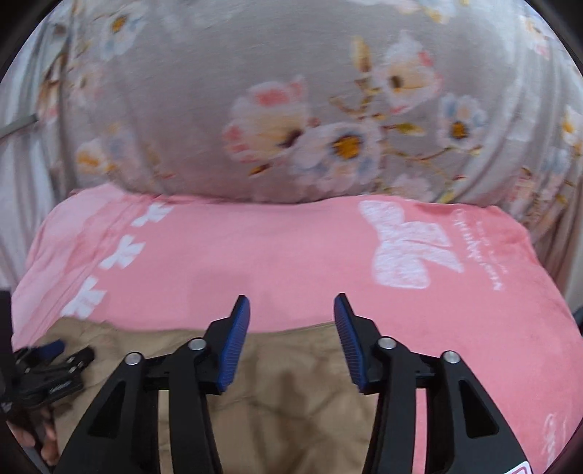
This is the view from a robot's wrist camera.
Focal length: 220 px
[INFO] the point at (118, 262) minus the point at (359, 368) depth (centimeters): 31
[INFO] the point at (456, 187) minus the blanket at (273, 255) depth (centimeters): 9
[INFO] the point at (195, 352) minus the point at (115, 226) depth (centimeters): -38
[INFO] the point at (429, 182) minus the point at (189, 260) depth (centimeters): 11
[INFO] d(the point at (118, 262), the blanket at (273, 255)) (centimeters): 34
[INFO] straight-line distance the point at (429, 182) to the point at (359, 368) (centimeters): 58
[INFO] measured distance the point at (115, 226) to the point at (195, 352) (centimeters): 57
